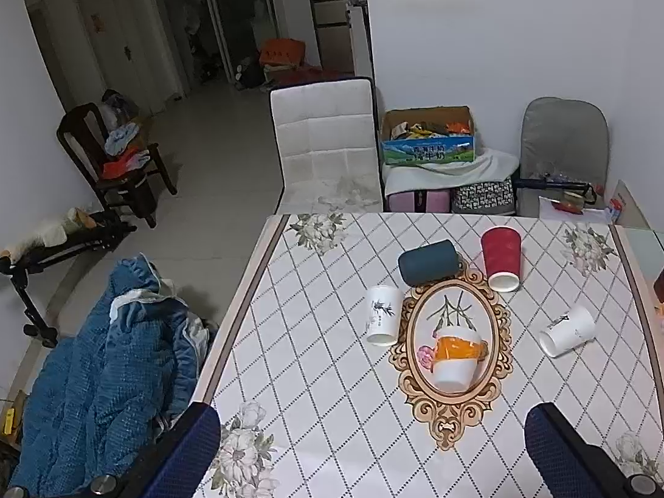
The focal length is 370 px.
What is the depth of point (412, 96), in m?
1.325
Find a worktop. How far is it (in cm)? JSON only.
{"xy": [344, 467], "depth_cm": 51.6}
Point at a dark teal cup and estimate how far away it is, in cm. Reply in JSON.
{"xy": [427, 261], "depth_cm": 68.6}
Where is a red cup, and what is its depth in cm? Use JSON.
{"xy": [502, 257], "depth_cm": 67.0}
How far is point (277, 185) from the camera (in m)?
2.286
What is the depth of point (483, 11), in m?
0.990
